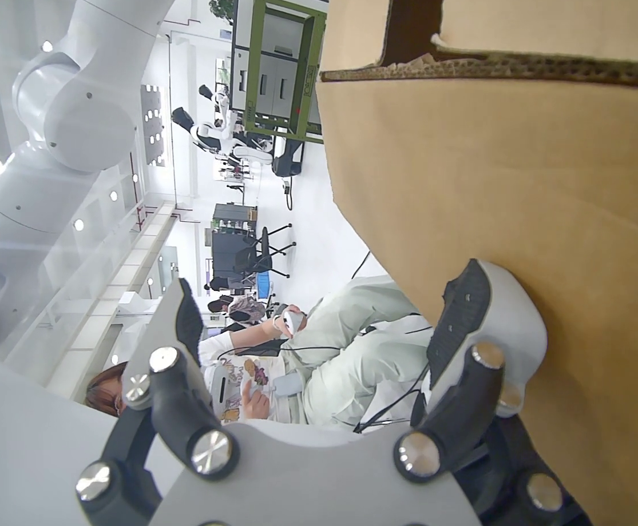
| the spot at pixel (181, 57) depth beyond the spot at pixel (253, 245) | 1.25 m. |
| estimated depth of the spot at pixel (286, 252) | 3.84 m. |
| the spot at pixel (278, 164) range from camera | 3.16 m. |
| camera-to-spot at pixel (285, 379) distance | 0.90 m. |
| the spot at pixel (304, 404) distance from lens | 0.86 m. |
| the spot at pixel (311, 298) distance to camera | 2.78 m. |
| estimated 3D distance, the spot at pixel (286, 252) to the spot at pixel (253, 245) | 0.47 m. |
